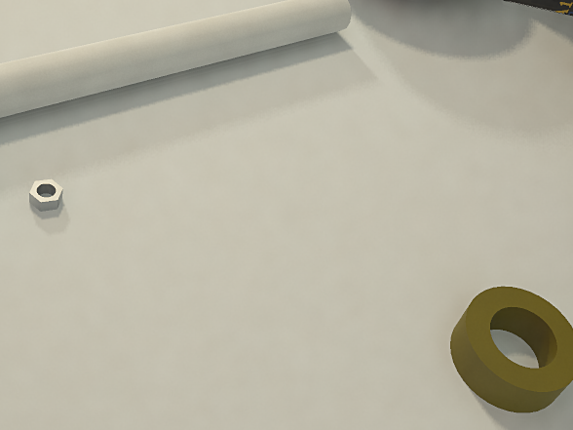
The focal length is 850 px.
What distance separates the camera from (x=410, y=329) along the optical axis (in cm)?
39.3

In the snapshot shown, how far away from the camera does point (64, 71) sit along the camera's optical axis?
1.373ft

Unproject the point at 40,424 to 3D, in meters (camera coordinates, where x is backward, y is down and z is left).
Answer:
(-0.325, 0.079, 0.092)

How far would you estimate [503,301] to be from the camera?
391 mm

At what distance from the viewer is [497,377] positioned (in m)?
0.36

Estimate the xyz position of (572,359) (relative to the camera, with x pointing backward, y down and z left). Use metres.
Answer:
(-0.378, 0.064, -0.127)

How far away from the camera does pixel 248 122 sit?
45.9 centimetres

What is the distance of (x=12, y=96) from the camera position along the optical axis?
40.5 cm

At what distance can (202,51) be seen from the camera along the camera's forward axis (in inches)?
18.12

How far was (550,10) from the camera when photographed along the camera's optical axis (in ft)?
1.99

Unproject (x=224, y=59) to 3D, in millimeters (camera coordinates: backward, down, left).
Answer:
(-480, -87, 35)

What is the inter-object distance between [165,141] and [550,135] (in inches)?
9.24

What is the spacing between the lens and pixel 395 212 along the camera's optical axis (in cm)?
44.0

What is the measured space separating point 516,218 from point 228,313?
0.575ft
